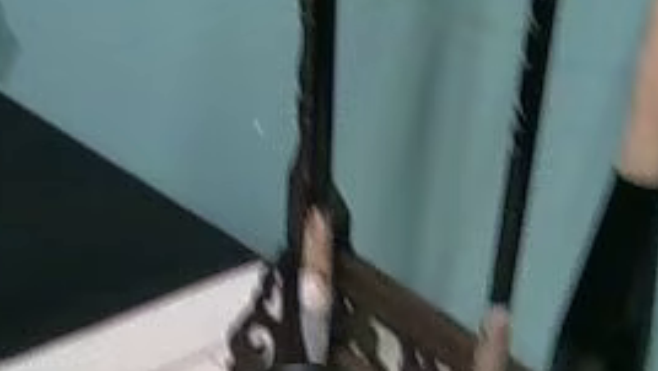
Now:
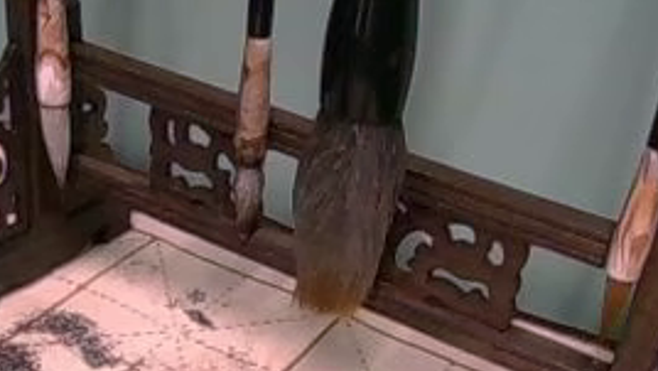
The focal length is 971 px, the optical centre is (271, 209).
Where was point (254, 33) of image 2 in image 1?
[495, 298]
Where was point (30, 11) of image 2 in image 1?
[301, 224]
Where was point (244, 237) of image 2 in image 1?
out of view
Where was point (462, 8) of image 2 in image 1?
out of view
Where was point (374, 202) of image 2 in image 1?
out of view
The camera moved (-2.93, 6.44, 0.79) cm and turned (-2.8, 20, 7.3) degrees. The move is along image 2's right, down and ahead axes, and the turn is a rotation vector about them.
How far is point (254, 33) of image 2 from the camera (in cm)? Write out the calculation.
Same point in image 1: (495, 298)
Lens distortion: small
Corrected for the turn = (495, 298) rotated by (2.8, -20, -7.3) degrees = (159, 242)
Shift in y = 242 - 33 = 209 px
Pixels from centre = 242 - 209 = 33 px
Depth = (focal length × move down - pixels from centre × move ahead) / shift = (971 × 6.44 - 33 × 0.79) / 209 = (6253.24 - 26.07) / 209 = 6227.17 / 209 = 29.8 cm
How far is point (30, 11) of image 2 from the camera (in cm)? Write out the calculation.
Same point in image 1: (301, 224)
Lens distortion: small
Corrected for the turn = (301, 224) rotated by (2.8, -20, -7.3) degrees = (-49, 194)
Shift in y = 194 - 11 = 183 px
Pixels from centre = 194 - 209 = -15 px
Depth = (focal length × move down - pixels from centre × move ahead) / shift = (971 × 6.44 - (-15) × 0.79) / 183 = (6253.24 - (-11.85)) / 183 = 6265.09 / 183 = 34.2 cm
